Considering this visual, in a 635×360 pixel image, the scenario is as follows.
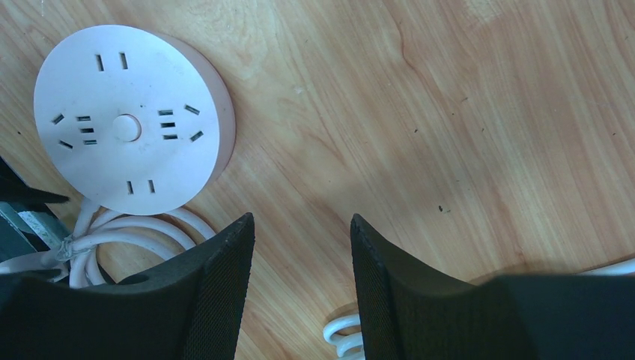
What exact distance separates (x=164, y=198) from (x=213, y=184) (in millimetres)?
34

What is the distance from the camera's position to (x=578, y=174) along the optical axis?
0.194 meters

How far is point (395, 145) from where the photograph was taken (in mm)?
194

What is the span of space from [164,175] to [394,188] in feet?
0.443

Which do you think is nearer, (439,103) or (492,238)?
(439,103)

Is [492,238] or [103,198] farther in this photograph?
[492,238]

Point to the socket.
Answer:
(128,120)

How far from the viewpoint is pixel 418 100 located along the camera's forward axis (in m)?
0.186

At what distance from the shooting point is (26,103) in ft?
0.647

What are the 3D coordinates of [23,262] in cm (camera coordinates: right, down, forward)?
(-18.2, 5.3, 20.0)

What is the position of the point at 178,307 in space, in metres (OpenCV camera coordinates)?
(-0.027, 0.026, 0.064)

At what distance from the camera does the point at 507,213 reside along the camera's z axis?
0.203m

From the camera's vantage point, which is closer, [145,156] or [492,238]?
[145,156]

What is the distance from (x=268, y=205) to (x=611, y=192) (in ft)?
0.700

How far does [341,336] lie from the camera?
0.233 m

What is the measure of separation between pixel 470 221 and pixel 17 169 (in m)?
0.298

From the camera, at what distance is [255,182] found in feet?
0.674

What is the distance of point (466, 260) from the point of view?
214 millimetres
